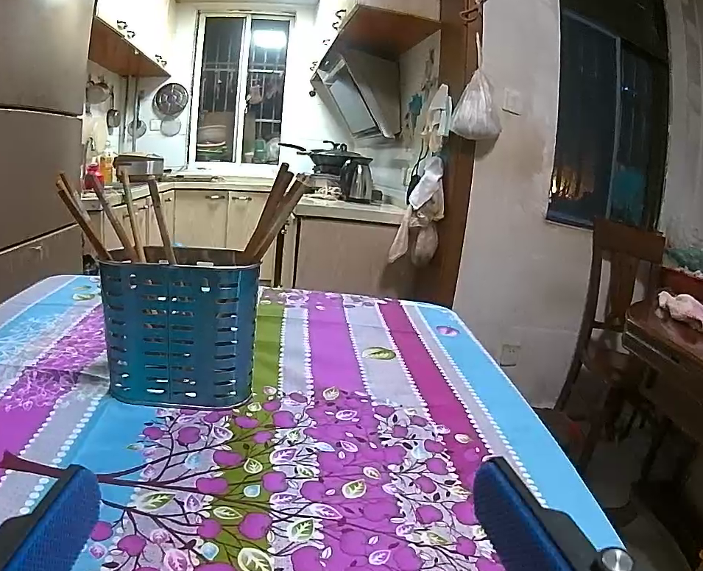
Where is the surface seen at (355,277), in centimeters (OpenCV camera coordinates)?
(1.9, -3.5, 188.2)

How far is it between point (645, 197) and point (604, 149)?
397mm

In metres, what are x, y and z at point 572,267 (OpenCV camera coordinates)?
(0.939, -0.100, 1.759)

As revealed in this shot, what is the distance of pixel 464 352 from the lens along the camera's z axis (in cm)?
63.0

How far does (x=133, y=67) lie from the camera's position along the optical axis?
2640 millimetres

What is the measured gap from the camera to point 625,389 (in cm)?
148.2

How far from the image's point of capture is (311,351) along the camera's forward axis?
1.845 feet

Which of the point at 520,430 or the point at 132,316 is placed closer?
the point at 132,316

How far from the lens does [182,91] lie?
3185 millimetres

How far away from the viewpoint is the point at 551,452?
15.97 inches

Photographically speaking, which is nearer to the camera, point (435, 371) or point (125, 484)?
point (125, 484)

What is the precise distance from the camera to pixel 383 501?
316 millimetres

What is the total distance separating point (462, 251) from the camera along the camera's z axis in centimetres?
161.7

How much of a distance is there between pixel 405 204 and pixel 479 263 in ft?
2.154

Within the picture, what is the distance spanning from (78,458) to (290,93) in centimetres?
358.7

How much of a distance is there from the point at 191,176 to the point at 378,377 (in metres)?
2.992

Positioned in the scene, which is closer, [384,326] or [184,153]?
[384,326]
